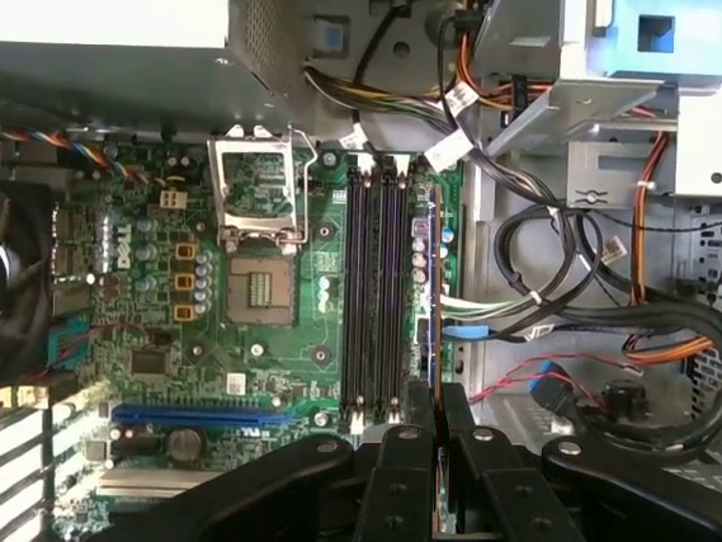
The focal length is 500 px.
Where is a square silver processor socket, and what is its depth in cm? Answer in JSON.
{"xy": [263, 290], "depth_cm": 30.2}
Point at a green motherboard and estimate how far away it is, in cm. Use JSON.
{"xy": [287, 353], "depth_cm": 30.5}
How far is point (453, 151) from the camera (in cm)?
27.3
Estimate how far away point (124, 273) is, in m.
0.303
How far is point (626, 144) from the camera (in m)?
0.258
